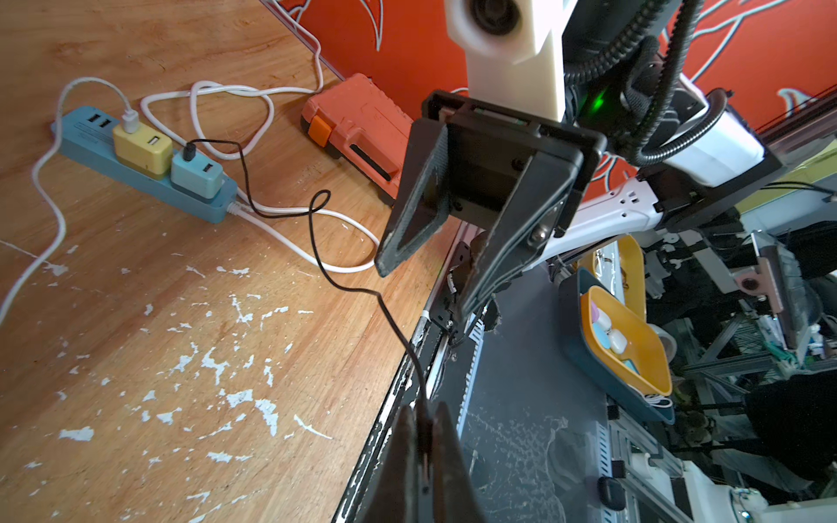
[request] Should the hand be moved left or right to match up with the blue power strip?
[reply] Left
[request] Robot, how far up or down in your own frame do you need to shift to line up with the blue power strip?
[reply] Up: 0.051 m
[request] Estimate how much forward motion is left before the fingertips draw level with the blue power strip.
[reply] About 0.259 m
